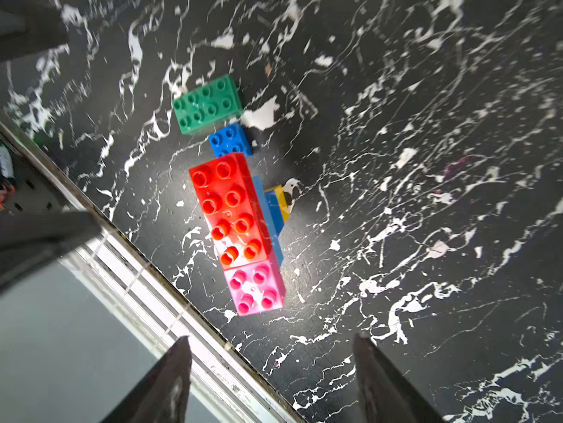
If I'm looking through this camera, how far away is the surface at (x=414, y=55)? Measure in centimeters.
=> 21.3cm
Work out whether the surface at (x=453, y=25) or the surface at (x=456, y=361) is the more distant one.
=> The surface at (x=456, y=361)
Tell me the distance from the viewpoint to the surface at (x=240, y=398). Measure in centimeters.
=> 32.0cm
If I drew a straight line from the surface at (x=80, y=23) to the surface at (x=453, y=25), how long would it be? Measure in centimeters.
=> 36.8cm
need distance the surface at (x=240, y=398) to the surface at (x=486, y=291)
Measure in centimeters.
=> 32.0cm
